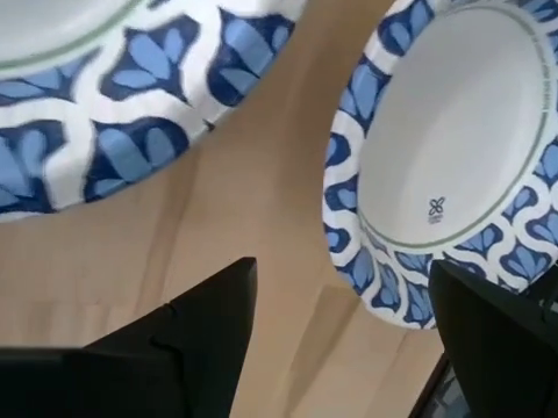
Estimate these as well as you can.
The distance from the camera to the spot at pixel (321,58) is 15.7 centimeters.
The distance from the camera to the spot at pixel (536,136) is 20.2 centimeters.
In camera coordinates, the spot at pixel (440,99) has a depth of 18.4 centimeters.
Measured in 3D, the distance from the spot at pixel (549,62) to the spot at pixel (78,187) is 22.0 centimeters.
